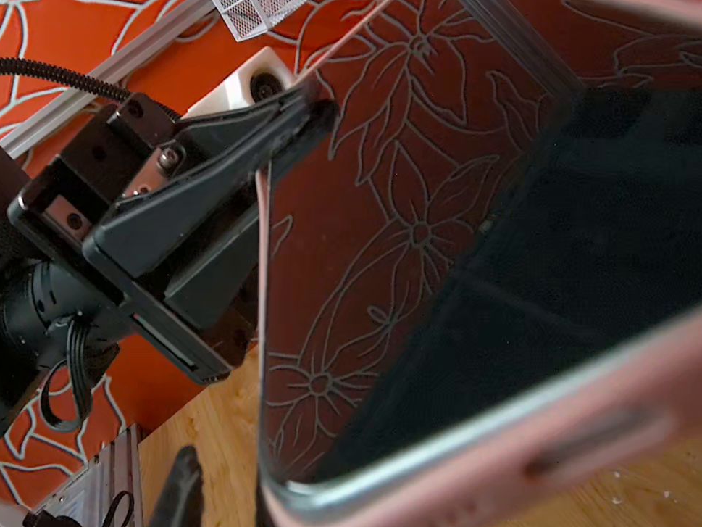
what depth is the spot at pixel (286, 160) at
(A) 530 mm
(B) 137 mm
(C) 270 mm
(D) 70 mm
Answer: B
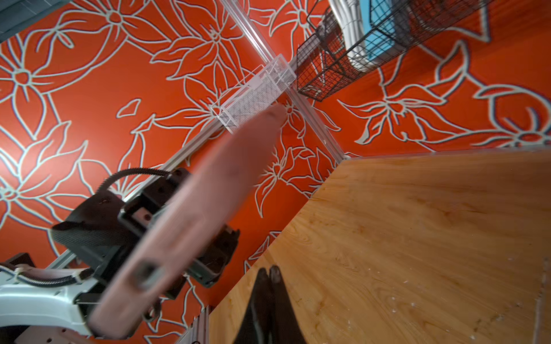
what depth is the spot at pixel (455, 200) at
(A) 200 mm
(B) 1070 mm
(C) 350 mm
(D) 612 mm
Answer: C
